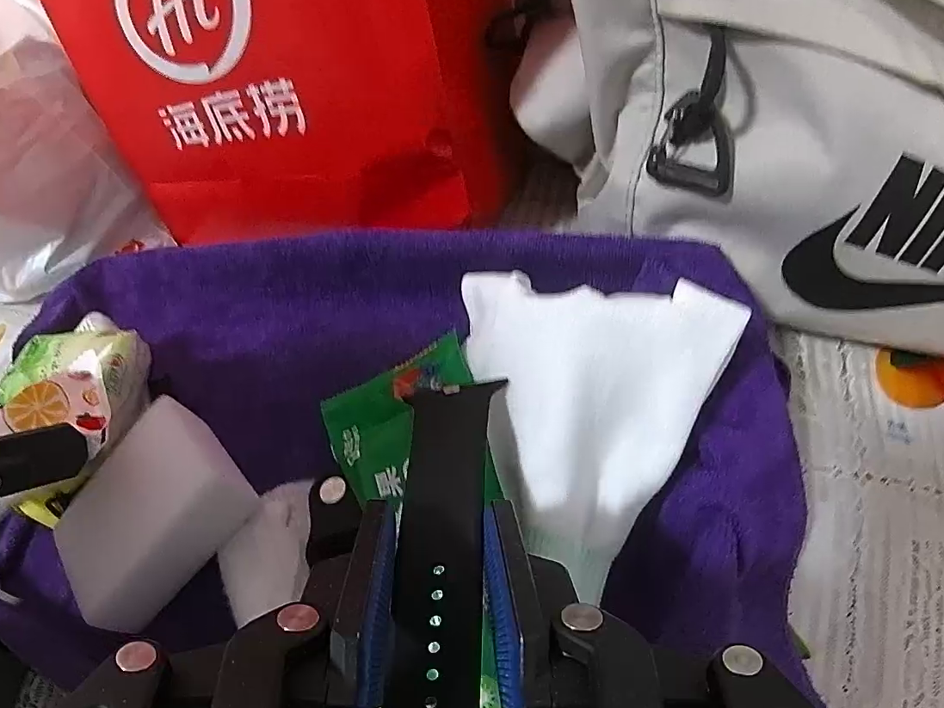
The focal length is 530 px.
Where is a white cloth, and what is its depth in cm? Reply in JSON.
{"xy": [611, 380], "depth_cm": 14.1}
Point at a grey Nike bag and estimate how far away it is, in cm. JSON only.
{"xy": [764, 81], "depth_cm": 13.5}
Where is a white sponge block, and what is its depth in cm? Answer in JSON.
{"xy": [167, 496], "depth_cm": 15.7}
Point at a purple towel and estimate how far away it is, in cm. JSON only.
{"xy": [253, 334], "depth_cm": 24.6}
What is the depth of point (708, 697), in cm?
6.3
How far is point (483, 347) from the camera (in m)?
0.162
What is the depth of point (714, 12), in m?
0.130
